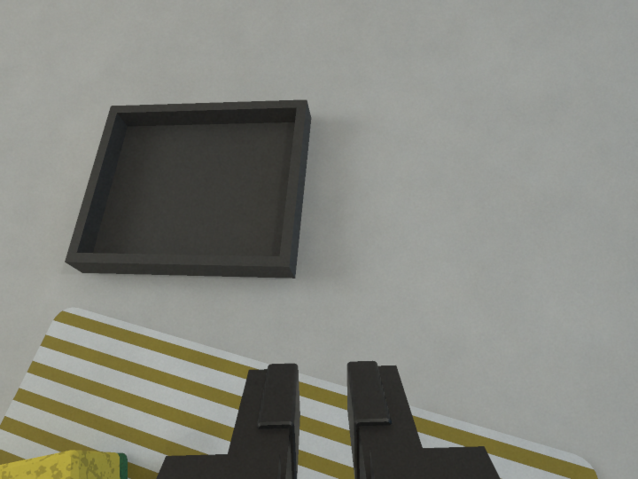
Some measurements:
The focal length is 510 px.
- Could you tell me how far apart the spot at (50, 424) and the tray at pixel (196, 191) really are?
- Roughly 133 millimetres.
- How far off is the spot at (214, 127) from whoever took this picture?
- Roughly 294 millimetres.
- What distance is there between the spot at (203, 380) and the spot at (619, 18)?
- Roughly 298 millimetres.
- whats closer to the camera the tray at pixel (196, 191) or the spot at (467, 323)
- The spot at (467, 323).
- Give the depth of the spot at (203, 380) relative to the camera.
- Roughly 236 millimetres.
